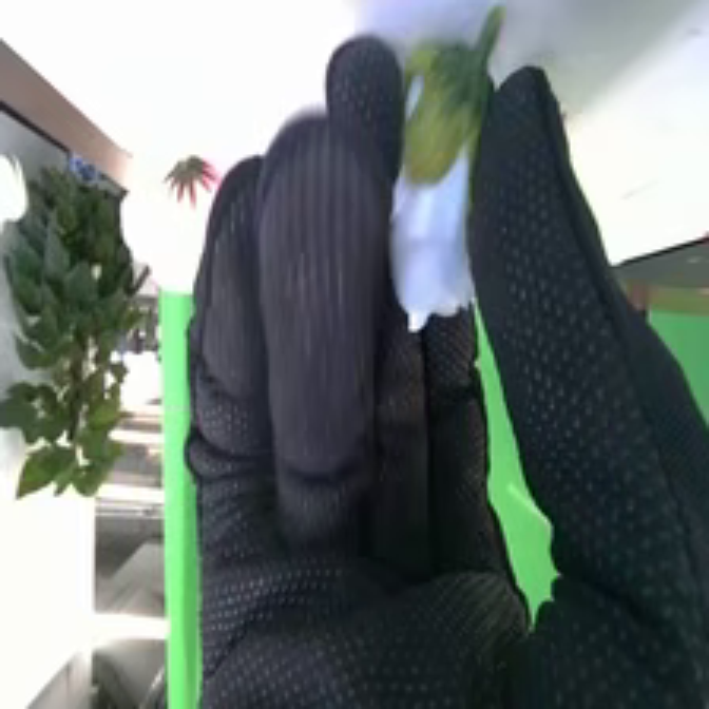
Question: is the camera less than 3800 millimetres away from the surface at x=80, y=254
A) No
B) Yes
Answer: B)

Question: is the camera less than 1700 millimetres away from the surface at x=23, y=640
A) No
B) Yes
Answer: A)

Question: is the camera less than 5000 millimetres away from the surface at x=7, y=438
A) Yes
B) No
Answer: A)

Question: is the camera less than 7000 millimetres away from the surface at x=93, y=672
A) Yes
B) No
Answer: A)

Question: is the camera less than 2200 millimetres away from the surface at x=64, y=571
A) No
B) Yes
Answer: A)

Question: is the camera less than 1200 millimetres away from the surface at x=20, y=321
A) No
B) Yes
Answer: A)

